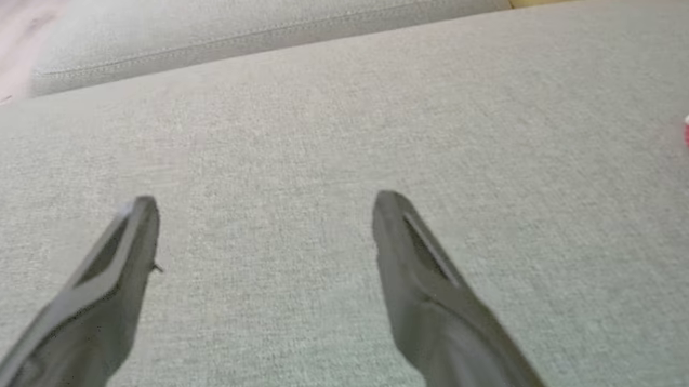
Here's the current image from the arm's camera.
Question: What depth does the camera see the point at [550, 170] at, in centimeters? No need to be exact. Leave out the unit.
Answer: 25

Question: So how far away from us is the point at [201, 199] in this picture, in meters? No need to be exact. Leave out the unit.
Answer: 0.25

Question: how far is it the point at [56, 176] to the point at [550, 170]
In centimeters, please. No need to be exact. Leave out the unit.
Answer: 25

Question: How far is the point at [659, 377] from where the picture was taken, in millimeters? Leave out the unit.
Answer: 173

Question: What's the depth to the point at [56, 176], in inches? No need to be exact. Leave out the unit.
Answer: 11

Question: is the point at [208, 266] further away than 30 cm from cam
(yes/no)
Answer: No

